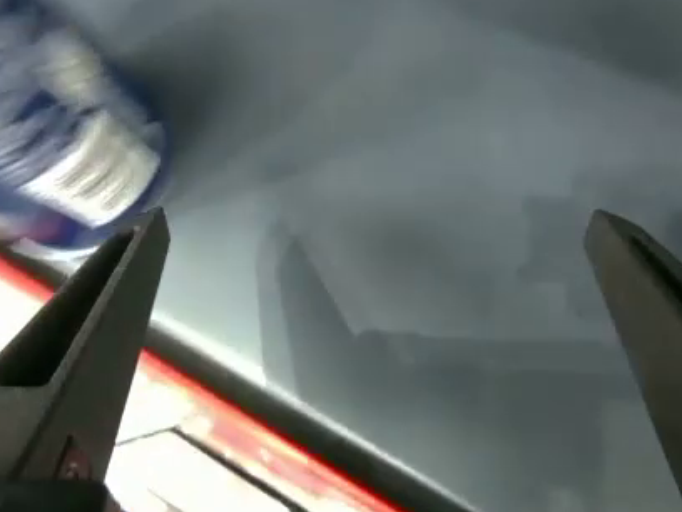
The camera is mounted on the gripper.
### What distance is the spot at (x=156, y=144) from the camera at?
167 mm

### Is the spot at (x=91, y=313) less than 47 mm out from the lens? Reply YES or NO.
NO

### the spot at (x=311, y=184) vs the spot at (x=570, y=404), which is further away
The spot at (x=311, y=184)

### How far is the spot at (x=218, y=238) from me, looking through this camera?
171 mm

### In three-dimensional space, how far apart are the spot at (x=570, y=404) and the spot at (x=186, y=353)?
109 mm

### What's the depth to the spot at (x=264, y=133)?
178 mm

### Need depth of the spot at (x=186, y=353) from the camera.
165 mm

